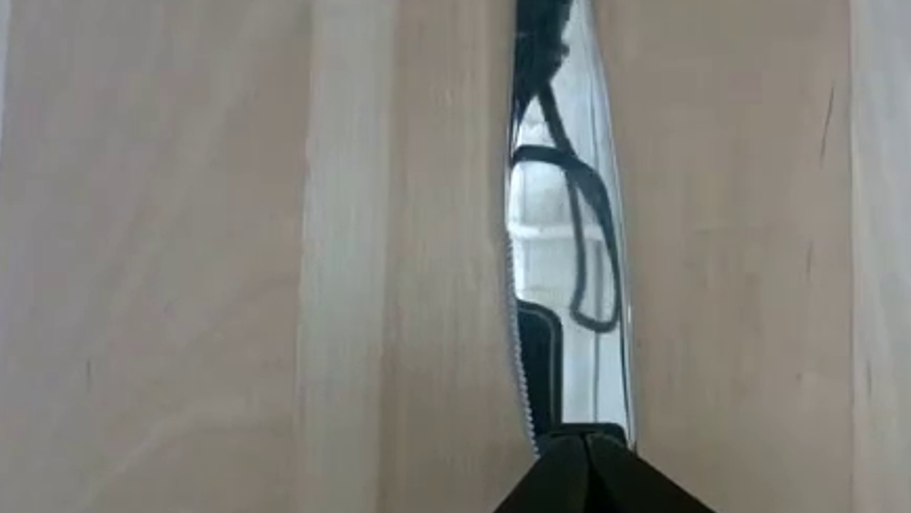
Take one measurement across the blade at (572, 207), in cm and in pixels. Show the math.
Actual span ≈ 1.5 cm
Endpoints: (508, 212), (618, 205)
Span in pixels = √((618 - 508)² + (212 - 205)²) = 110 px
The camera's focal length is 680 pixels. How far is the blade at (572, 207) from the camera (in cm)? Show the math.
Distance from the camera = focal length × actual span / span in pixels = 680 × 1.5 / 110 = 9.3 cm
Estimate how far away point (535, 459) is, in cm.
9.1
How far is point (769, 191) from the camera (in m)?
0.101
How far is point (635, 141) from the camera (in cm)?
9.3
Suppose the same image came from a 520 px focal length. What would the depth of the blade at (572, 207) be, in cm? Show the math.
Distance from the camera = focal length × actual span / span in pixels = 520 × 1.5 / 110 = 7.1 cm
